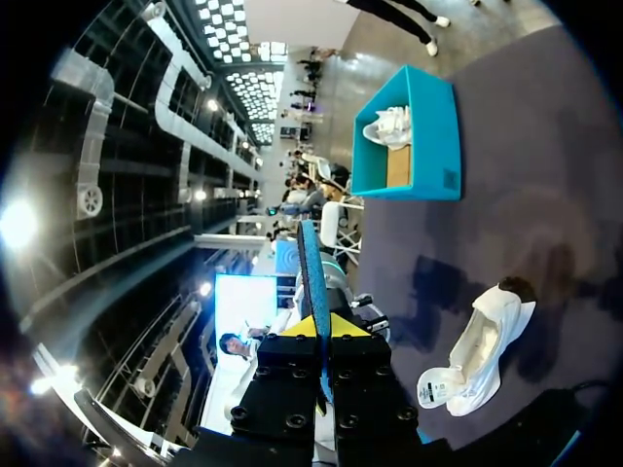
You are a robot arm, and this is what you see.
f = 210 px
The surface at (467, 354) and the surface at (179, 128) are 6.7 m apart.
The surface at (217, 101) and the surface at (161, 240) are 5.1 m apart.
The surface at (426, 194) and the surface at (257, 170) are 8.0 m apart.
